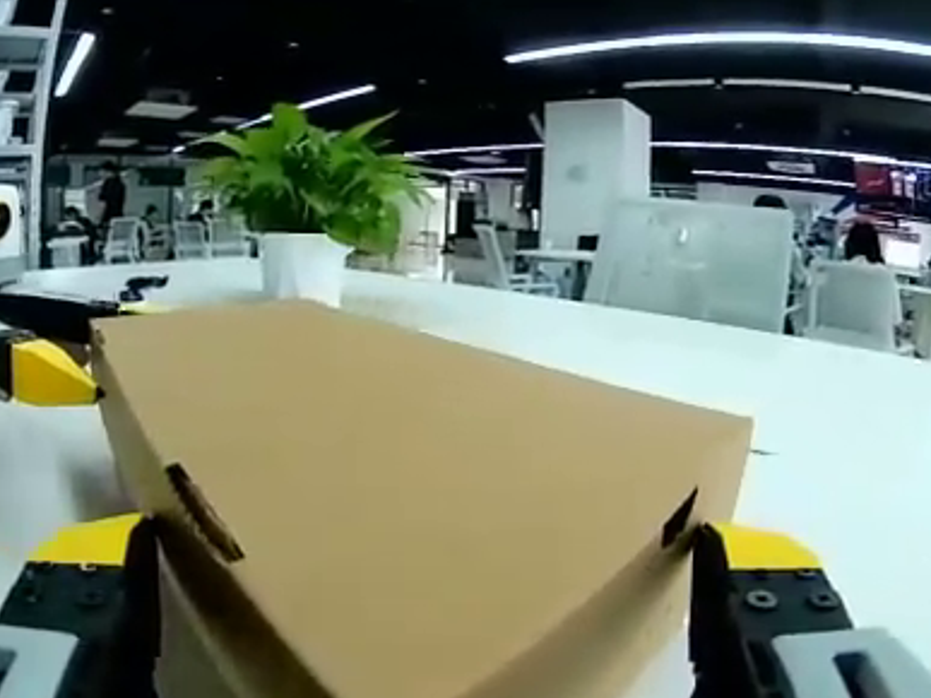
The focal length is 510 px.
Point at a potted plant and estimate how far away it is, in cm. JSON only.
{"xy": [301, 196], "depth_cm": 73.2}
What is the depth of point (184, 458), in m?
0.106
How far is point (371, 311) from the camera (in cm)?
84.6
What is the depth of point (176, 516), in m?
0.095
